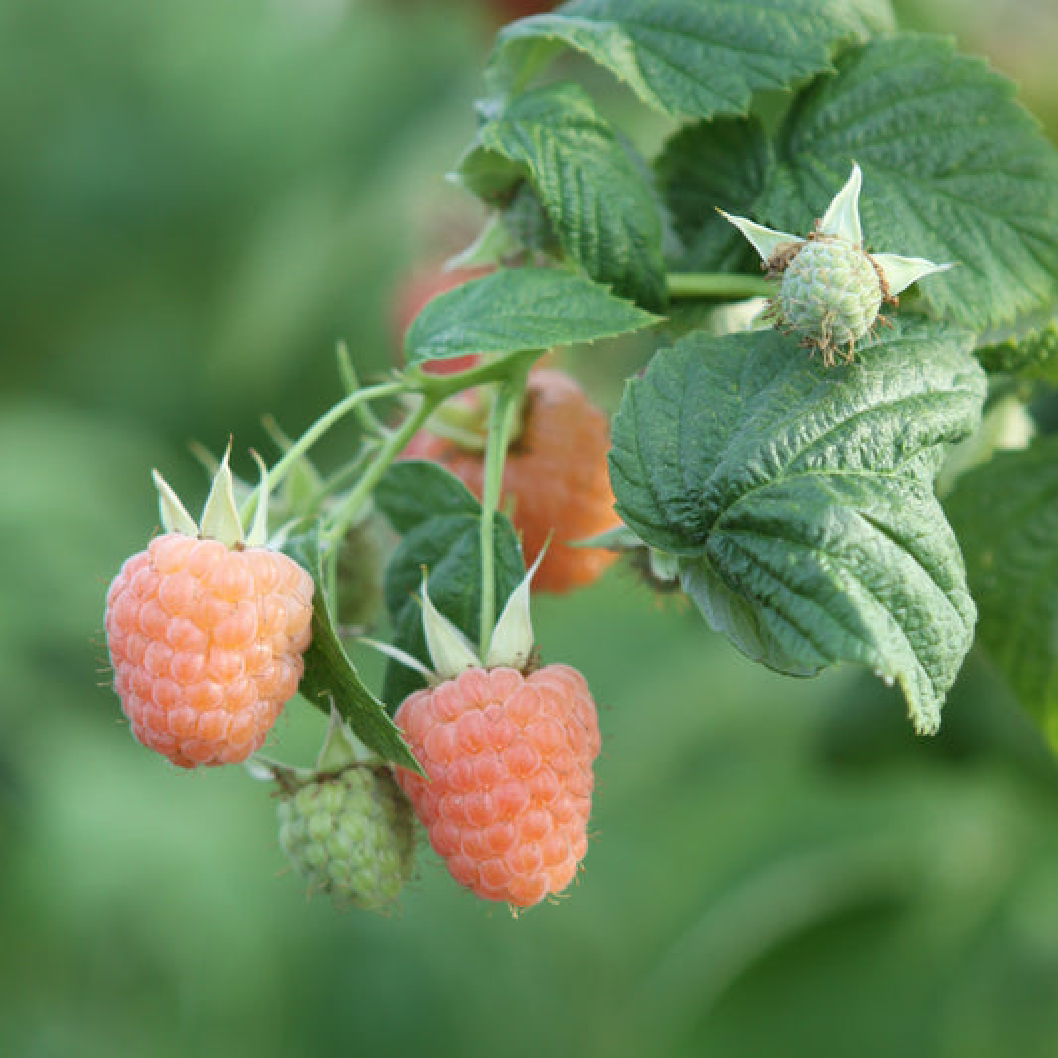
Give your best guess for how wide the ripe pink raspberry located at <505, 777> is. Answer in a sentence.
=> To grasp the ripe pink raspberry located at <505, 777>, the gripper must open about 0.7in.
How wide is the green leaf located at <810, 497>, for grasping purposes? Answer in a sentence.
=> For the green leaf located at <810, 497>, the width is 1.3in.
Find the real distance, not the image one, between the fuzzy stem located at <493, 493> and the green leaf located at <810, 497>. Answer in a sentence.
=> As the crow flies, the fuzzy stem located at <493, 493> to the green leaf located at <810, 497> is 1.6in.
